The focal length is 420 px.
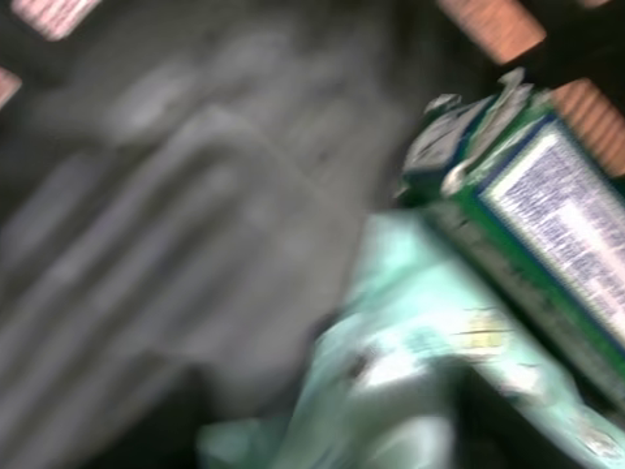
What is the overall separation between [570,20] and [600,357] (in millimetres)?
70

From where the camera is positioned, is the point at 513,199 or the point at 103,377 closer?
the point at 513,199

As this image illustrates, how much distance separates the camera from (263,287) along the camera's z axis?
10.3 centimetres

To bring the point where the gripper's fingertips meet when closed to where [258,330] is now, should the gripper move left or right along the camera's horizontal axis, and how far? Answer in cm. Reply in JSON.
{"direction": "left", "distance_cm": 1.8}

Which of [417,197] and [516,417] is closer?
[516,417]

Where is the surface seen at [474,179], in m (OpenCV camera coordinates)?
(0.030, -0.010, 0.076)

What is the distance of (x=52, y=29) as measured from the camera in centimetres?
7.2

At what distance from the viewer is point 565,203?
0.258 feet

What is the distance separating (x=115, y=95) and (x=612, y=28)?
0.09 m

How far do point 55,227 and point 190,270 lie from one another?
3.0 centimetres

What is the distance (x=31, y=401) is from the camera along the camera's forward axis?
0.10 meters

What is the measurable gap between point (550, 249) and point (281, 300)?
0.199 feet

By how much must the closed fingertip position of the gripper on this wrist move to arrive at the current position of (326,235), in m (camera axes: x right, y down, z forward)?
(-0.001, -0.034, 0.009)

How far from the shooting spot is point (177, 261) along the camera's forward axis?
10.0 centimetres

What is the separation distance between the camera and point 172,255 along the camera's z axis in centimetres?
10.0

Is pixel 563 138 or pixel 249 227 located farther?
pixel 249 227

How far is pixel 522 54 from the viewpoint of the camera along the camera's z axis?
0.259ft

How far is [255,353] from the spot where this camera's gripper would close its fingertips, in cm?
2.1

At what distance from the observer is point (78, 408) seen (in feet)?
0.33

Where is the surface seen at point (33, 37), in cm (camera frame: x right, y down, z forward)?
(-4.5, -3.2, 7.1)

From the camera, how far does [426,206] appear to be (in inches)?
3.68

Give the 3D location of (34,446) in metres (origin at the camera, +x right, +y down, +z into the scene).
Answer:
(-0.063, 0.048, 0.099)

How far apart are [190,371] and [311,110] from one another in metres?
0.07

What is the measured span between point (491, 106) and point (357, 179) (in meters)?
0.04
